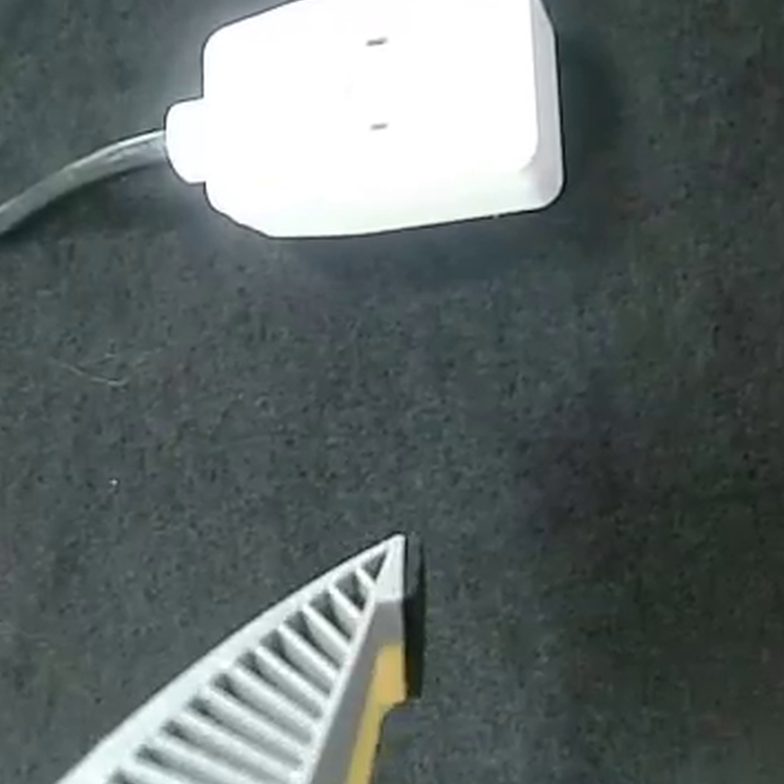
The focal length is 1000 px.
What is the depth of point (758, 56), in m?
0.12
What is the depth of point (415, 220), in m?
0.13
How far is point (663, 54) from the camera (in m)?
0.13
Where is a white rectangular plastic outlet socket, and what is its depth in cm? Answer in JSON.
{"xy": [382, 98], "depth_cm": 11.7}
